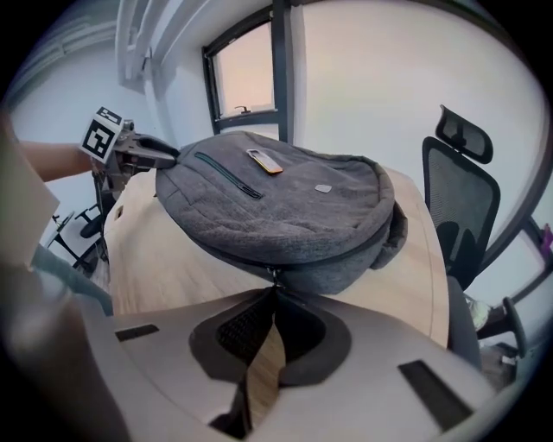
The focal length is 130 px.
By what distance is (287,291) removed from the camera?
0.09m

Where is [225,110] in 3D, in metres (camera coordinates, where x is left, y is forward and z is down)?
(0.509, 1.025, -1.134)

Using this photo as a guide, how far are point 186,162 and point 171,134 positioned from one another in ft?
6.01

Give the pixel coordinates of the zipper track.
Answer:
(330, 256)

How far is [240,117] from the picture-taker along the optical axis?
0.92 meters

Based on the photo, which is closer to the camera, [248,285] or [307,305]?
[307,305]

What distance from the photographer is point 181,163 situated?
0.680 ft

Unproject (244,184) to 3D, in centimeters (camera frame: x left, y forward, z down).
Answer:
(4.4, 17.4, -5.4)

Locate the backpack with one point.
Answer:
(285, 199)

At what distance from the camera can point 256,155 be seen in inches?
8.31

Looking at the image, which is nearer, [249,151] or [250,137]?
[249,151]

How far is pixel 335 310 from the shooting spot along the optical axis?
2.49 inches

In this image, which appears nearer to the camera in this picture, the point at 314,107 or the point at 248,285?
the point at 248,285

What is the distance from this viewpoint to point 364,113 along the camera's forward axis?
0.49m

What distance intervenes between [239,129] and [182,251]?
1.25 m

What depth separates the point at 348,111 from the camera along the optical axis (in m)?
0.53

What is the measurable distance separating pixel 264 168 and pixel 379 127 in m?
0.76

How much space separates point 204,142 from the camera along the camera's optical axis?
0.22 meters

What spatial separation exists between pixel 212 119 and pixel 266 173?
1.47 meters
